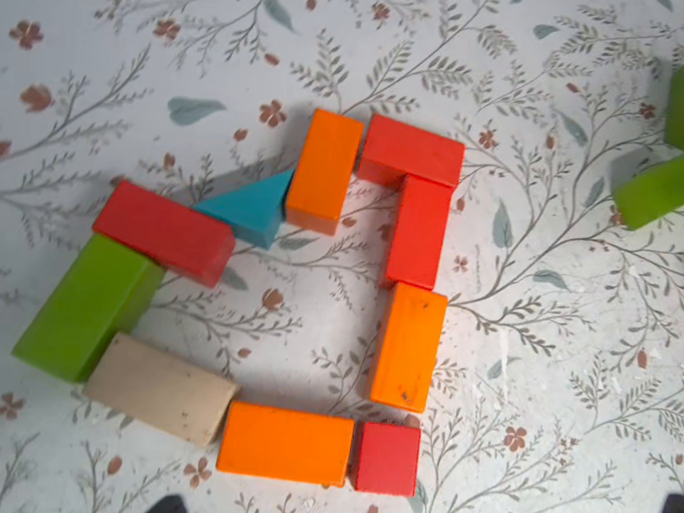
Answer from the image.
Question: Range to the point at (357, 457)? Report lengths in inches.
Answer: 9.4in

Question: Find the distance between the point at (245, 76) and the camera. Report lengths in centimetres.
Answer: 31.2cm

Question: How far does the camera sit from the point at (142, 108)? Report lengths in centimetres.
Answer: 30.2cm

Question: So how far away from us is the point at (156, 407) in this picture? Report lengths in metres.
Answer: 0.235m

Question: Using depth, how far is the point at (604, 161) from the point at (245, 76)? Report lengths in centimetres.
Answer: 25.2cm

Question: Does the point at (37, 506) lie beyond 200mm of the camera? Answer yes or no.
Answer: Yes

